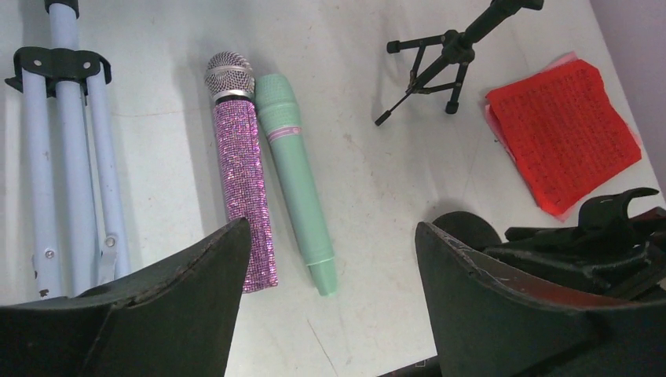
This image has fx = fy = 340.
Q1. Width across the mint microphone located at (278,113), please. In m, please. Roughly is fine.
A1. 0.03 metres

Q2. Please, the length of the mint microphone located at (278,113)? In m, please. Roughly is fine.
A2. 0.23 metres

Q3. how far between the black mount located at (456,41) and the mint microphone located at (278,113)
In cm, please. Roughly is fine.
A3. 20 centimetres

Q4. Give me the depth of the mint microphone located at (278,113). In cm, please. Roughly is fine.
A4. 34 centimetres

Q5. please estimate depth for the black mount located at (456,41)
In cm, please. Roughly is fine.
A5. 35 centimetres

